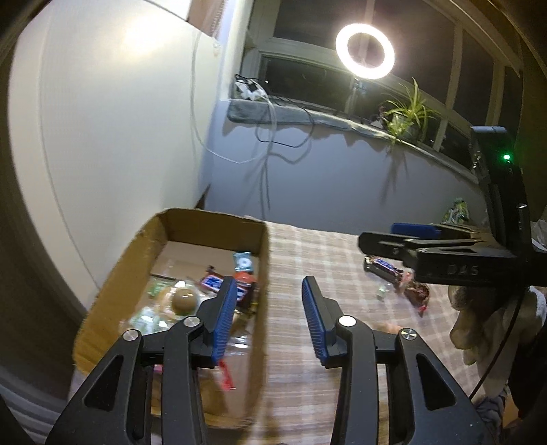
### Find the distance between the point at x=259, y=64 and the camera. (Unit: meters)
1.077 meters, roughly.

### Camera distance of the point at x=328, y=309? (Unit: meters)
It's about 0.085 meters away.

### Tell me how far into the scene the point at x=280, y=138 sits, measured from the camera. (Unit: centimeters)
About 67.9 centimeters from the camera.

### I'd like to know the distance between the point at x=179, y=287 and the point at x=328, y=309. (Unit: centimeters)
approx 16.0 centimeters

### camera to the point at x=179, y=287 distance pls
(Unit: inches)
That's 7.5 inches.

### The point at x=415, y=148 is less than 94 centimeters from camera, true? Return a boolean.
True

